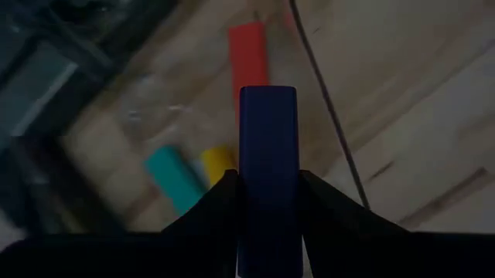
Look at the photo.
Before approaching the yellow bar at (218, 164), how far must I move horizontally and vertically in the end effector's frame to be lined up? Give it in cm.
In gripper coordinates, pointing the fingers straight at the yellow bar at (218, 164) calls for a shift of 3.3 centimetres to the left and 2.3 centimetres down.
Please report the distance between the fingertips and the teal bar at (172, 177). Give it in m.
Looks like 0.115 metres.
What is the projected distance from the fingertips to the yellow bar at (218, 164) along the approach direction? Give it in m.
Approximately 0.069 metres.
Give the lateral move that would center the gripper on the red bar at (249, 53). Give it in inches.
For the red bar at (249, 53): 0.4 inches to the left.
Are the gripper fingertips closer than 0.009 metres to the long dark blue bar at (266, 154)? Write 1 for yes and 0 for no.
0
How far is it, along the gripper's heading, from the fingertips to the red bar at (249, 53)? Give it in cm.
Something like 9.1 centimetres.
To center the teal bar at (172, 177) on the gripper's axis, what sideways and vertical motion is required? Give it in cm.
The alignment correction needed for the teal bar at (172, 177) in the end effector's frame is 7.2 centimetres to the left and 4.0 centimetres down.
